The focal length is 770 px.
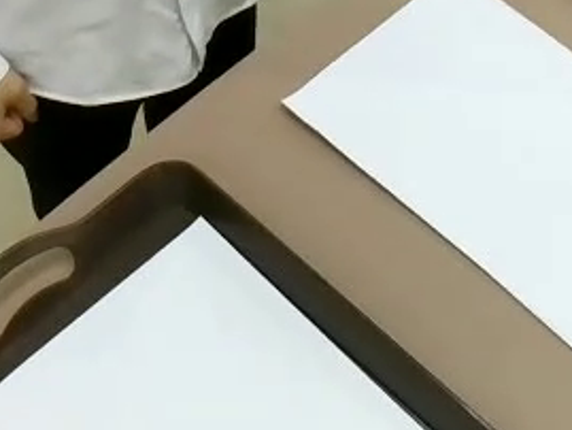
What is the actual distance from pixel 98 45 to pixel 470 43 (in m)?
0.312

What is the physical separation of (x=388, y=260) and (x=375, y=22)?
220 mm

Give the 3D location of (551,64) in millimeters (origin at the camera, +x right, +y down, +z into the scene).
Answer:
(220, -128, 606)

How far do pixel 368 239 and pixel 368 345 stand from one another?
83 millimetres

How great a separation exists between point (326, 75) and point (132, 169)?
0.547 ft

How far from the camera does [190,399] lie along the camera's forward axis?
18.38 inches

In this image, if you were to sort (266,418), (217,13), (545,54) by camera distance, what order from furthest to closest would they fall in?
(217,13), (545,54), (266,418)

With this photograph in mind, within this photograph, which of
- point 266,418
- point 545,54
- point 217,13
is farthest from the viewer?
point 217,13

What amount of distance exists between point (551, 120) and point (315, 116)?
7.35 inches

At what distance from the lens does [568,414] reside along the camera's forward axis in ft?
1.523

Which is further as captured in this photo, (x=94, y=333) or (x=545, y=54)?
(x=545, y=54)

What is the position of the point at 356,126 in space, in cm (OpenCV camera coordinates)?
(5.2, -6.7, 57.1)

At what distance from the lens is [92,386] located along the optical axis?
0.470 metres

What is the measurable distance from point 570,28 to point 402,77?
6.66 inches

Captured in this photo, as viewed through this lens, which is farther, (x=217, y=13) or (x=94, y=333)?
(x=217, y=13)

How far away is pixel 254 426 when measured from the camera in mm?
458

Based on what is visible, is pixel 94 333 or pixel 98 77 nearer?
pixel 94 333

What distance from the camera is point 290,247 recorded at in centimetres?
52.1

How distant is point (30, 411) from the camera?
1.510 ft

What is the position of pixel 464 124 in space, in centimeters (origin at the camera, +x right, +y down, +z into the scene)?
(13.6, -7.1, 57.3)

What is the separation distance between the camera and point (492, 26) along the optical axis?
62.5 centimetres

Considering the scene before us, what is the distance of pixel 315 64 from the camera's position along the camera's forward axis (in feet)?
1.976

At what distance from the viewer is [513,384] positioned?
1.557 ft
